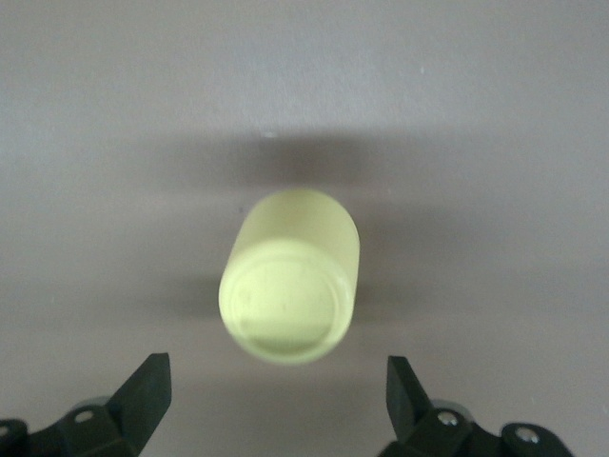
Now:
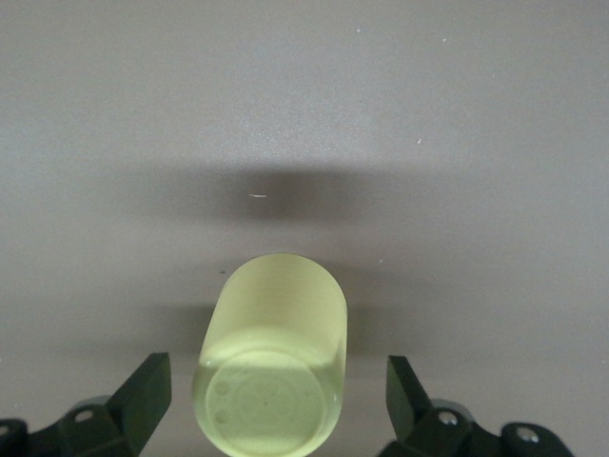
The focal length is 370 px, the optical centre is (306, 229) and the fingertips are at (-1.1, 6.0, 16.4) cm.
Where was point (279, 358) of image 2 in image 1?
[295, 267]
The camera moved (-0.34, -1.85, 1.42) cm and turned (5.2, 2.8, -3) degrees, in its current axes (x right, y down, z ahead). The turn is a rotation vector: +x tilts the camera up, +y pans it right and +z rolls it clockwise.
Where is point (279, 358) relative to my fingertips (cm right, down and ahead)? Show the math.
Match in image 1: (295, 267)
Lens distortion: small
With the camera's turn undone = (295, 267) rotated by (-5.2, -2.8, 3) degrees = (274, 300)
Shift in y = 300 - 358 = -58 px
Pixels from centre = 300 - 229 = 71 px
Depth = (focal length * move down - pixels from centre * move ahead) / shift = (370 * (-1.85) - 71 * 1.42) / (-58) = (-684.5 - 100.82) / (-58) = -785.32 / (-58) = 13.5 cm
Right of the camera = (x - centre x) * depth / focal length = (279 - 306) * 13.5 / 370 = -1.0 cm
Down from the camera = (y - centre y) * depth / focal length = (358 - 229) * 13.5 / 370 = 4.7 cm
From the fingertips = (right, down, depth) - fingertips = (-1.0, 4.7, 13.5) - (-1.1, 6.0, 16.4) = (0.1, -1.3, -2.9) cm
Between the fingers? maybe
